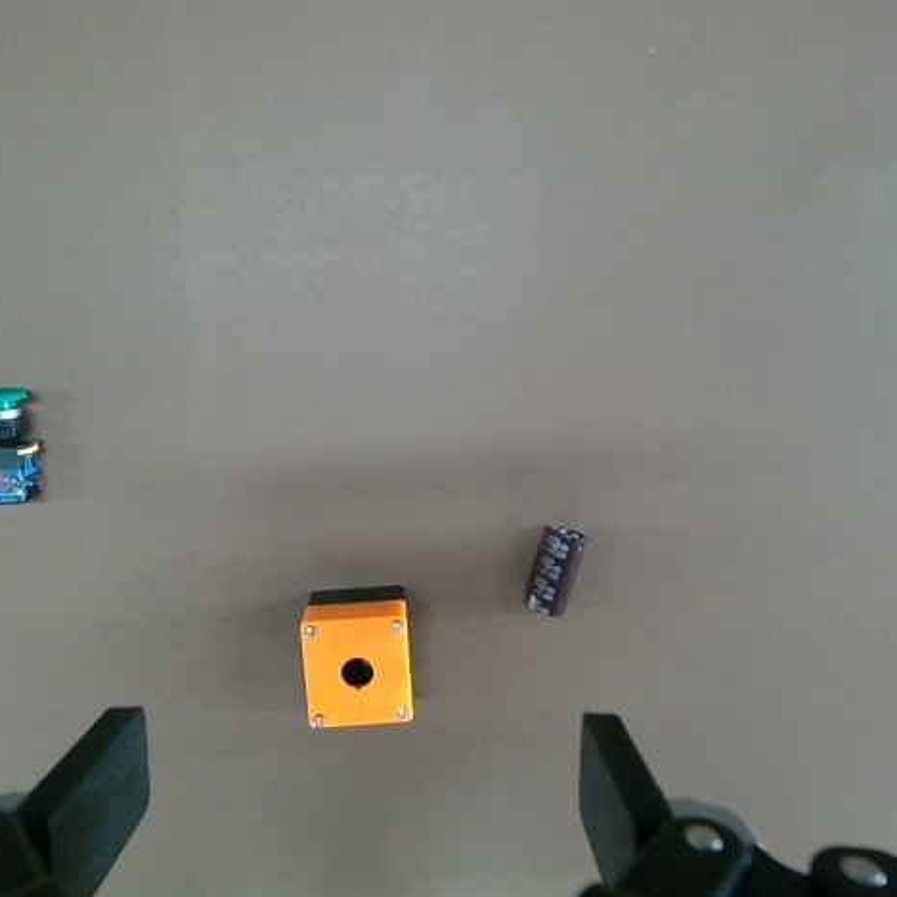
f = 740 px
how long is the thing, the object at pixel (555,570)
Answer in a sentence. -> The estimate for the length of the object at pixel (555,570) is 0.07 m.
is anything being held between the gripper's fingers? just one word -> no
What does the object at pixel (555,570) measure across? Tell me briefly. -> The object at pixel (555,570) measures 0.03 m across.
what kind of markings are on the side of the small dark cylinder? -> rows of pale printed characters
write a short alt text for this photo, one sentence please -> a robot gripper hovers over a plain grey surface with a few small electrical parts on it.
